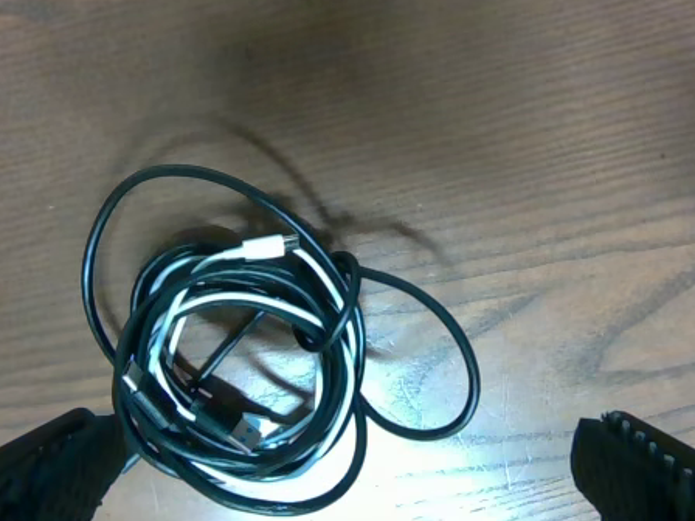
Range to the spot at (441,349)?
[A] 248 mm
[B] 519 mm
A
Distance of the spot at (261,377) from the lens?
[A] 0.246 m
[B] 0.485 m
A
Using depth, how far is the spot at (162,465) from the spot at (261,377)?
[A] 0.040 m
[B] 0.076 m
B
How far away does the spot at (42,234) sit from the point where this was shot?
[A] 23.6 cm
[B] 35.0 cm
A
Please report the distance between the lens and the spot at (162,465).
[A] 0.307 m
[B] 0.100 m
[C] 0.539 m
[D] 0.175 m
D
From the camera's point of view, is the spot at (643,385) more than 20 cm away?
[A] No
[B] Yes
B
